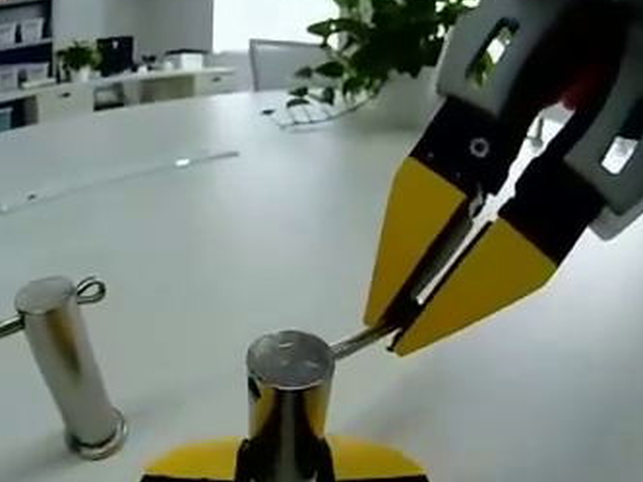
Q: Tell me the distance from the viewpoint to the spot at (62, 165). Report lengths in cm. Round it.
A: 44 centimetres
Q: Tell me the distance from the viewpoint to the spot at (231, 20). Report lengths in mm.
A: 3845 millimetres
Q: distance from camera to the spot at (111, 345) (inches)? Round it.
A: 7 inches
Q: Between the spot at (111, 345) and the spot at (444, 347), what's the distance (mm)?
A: 162 millimetres
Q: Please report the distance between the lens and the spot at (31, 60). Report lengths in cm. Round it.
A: 363 centimetres
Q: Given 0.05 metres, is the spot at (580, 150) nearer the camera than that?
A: no
